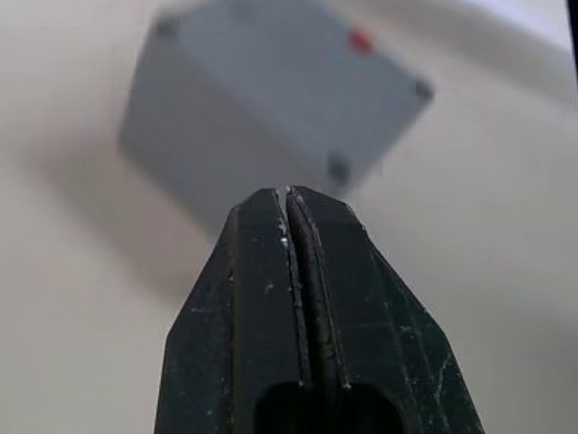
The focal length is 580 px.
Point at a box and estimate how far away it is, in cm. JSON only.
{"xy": [272, 101], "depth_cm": 17.9}
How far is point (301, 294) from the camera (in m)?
0.071
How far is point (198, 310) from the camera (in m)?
0.068
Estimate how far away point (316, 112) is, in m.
0.183
